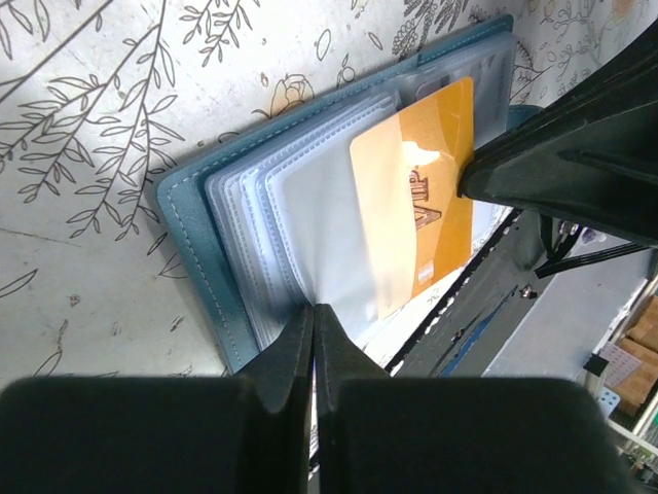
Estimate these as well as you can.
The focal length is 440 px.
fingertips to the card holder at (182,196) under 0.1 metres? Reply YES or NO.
YES
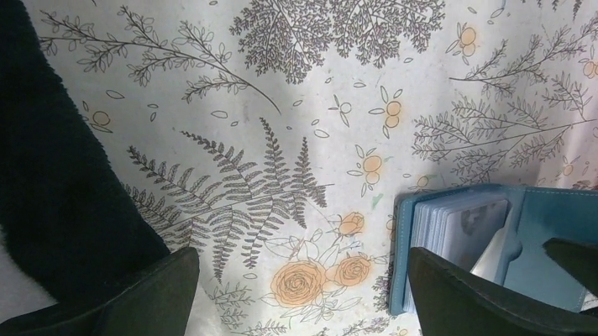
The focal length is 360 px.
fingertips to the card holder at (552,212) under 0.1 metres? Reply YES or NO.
NO
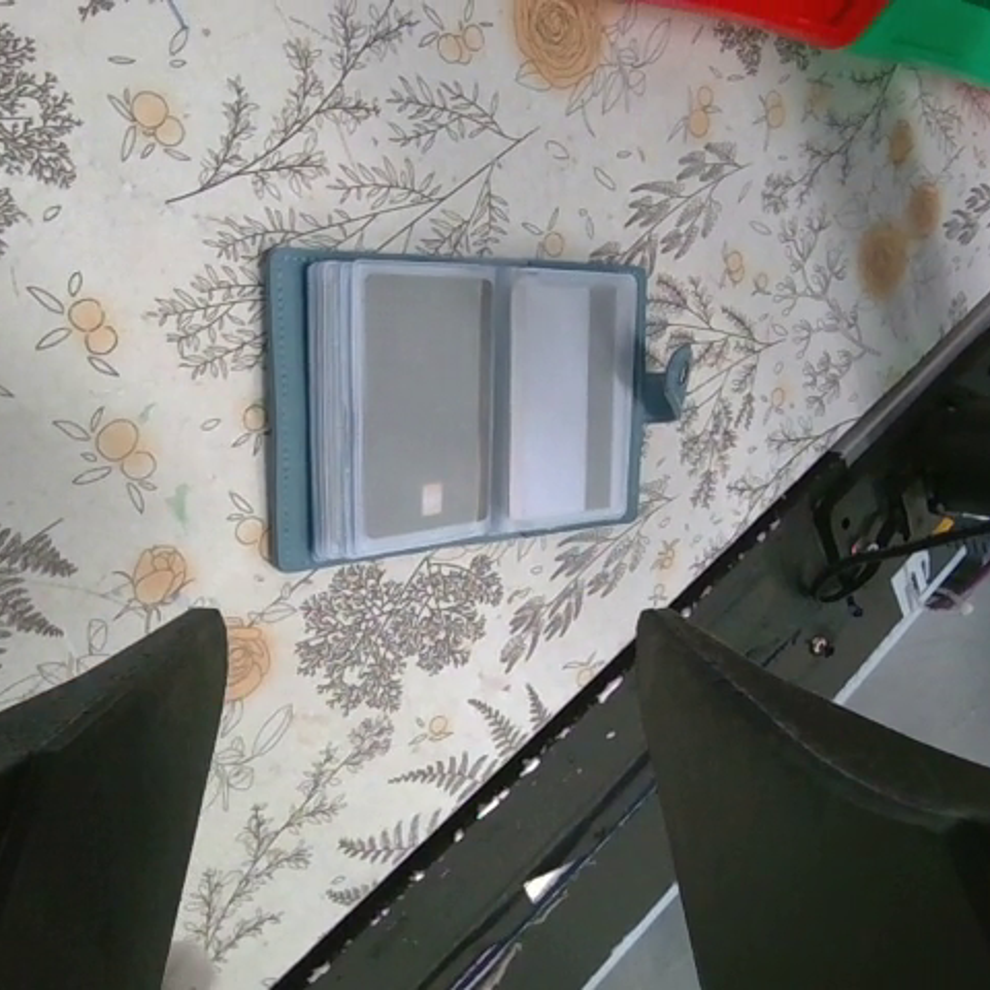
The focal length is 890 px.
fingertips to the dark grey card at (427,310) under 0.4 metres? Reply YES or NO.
YES
